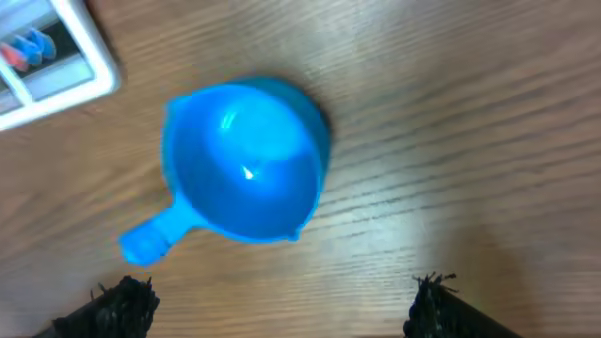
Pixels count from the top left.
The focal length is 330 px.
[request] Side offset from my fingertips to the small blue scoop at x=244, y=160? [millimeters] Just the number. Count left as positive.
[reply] 27
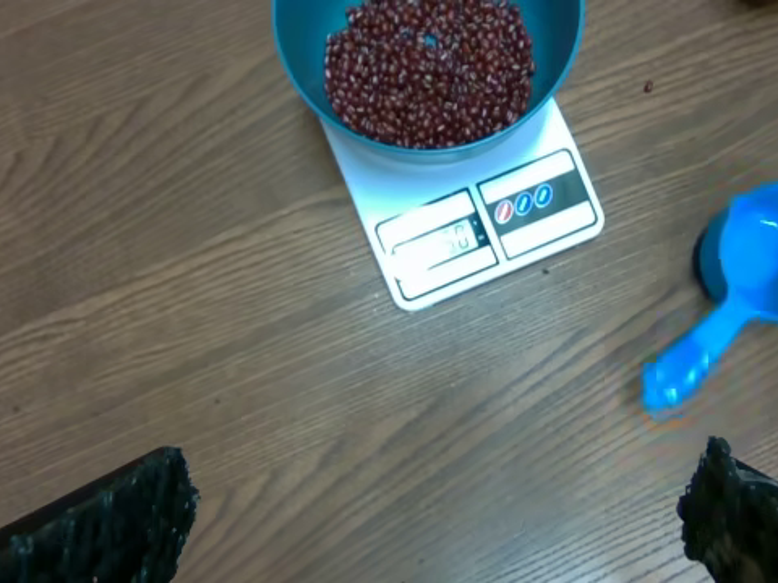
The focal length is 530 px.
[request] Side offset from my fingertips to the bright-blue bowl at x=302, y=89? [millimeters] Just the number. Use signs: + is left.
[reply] 77
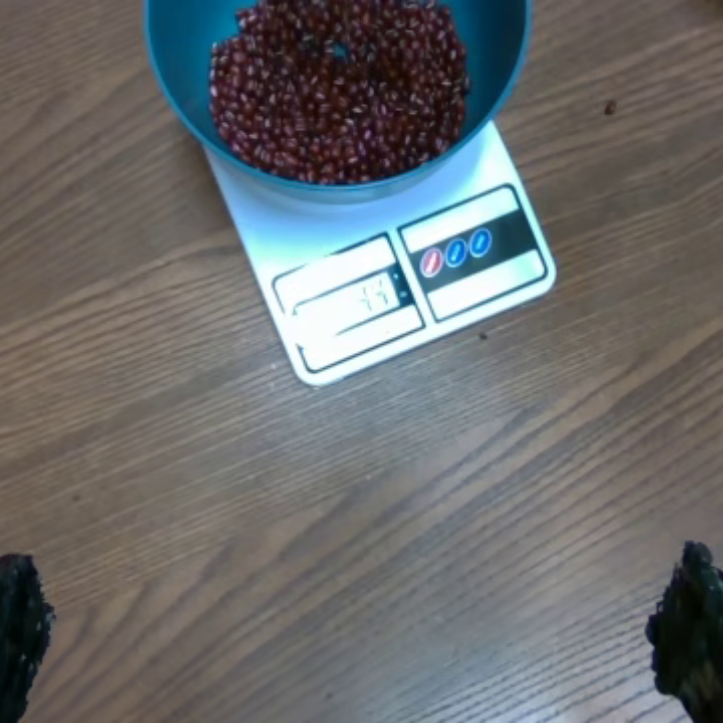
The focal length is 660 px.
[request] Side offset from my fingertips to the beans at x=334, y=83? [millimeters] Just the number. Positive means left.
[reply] 16
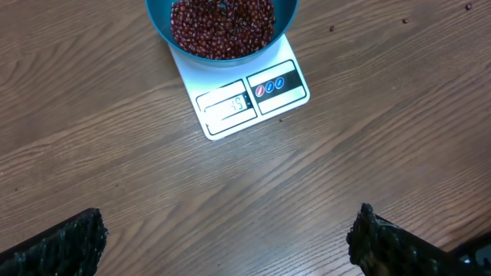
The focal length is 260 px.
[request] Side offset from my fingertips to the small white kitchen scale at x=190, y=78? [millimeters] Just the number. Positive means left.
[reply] 57
